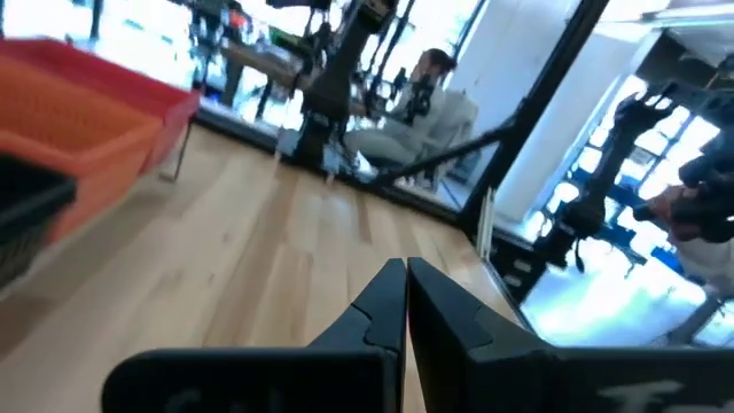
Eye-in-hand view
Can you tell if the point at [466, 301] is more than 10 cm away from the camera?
No
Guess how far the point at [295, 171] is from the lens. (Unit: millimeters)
681 mm
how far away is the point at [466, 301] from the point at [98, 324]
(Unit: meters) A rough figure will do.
0.28 m
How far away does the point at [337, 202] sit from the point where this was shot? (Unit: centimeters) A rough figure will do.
64 cm
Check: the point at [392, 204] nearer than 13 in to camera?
No
